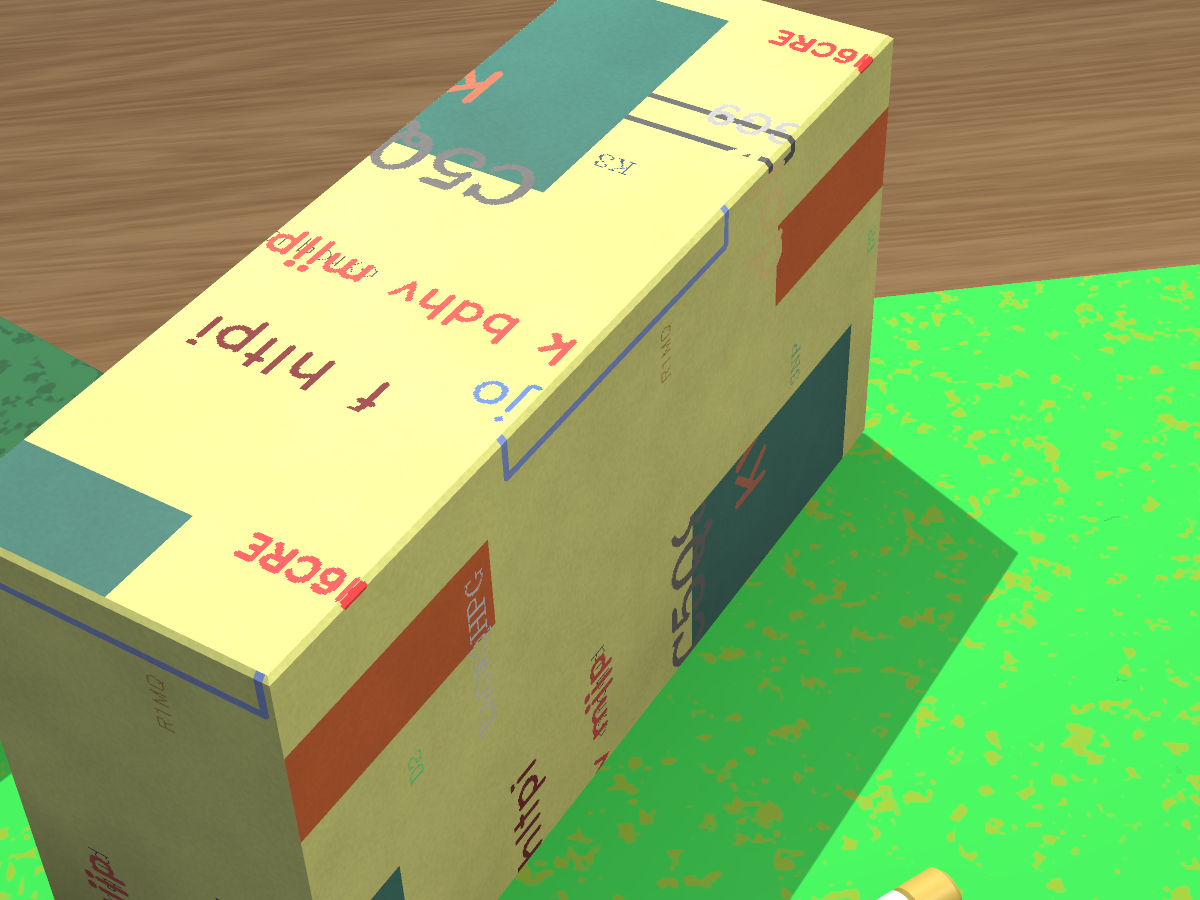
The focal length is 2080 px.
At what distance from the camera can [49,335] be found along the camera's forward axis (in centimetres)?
198.3

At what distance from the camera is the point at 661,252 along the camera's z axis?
0.32m

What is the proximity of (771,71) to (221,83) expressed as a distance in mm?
2031

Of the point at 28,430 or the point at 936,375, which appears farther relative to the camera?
the point at 936,375

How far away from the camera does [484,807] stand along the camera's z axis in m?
0.33

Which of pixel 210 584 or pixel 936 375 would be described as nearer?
pixel 210 584

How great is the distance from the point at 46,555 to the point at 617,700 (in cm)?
11.8

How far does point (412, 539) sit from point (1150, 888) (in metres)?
0.15

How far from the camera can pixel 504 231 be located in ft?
1.07

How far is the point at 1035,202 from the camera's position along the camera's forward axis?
2.10m

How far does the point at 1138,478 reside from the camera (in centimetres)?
41.7

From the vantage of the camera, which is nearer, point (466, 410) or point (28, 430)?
point (466, 410)

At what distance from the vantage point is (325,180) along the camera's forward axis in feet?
7.10

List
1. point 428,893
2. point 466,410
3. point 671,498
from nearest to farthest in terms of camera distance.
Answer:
point 466,410 → point 428,893 → point 671,498

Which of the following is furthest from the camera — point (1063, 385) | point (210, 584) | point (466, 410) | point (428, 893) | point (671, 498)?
point (1063, 385)

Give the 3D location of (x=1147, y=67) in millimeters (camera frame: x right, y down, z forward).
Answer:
(600, -419, 2280)

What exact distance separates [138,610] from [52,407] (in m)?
0.12

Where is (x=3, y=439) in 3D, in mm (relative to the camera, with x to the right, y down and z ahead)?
(-108, -2, 376)

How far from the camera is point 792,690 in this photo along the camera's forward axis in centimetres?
37.8

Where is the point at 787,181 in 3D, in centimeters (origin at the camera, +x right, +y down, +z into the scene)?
(3.1, -4.5, 34.8)

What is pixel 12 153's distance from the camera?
87.33 inches

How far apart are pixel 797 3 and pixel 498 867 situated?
84.99 inches
